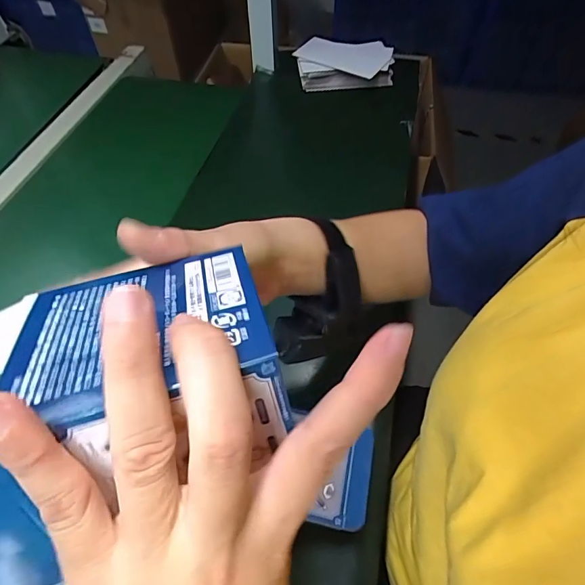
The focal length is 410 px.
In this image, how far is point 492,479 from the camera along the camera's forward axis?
0.223 metres

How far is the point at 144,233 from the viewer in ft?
0.577

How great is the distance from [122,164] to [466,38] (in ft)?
5.203

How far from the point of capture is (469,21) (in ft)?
5.374

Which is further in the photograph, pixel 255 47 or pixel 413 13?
pixel 413 13

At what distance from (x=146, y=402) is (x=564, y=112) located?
2.576 meters

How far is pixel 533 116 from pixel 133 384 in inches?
97.92

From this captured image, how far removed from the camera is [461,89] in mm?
1851

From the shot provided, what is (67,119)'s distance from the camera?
2.215 feet

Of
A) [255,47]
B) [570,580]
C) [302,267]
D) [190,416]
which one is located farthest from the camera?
[255,47]

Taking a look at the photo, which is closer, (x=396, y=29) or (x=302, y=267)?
(x=302, y=267)

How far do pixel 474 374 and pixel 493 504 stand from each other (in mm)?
70

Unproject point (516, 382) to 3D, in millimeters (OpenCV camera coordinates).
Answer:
(125, 50, 230)

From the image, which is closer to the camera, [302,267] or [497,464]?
[497,464]

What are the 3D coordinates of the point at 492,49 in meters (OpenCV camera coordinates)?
(0.866, -1.054, 1.781)

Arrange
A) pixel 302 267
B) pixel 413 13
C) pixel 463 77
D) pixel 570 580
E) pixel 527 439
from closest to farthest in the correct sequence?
1. pixel 570 580
2. pixel 527 439
3. pixel 302 267
4. pixel 413 13
5. pixel 463 77

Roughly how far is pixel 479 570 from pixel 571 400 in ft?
0.317

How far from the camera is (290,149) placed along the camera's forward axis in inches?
30.80

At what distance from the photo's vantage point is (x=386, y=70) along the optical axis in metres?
0.705

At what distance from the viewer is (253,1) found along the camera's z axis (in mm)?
1060

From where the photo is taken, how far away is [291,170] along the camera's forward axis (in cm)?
80.7

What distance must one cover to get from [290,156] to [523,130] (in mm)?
1835

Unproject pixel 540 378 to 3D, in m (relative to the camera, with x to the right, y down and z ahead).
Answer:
(0.133, 0.046, 0.220)
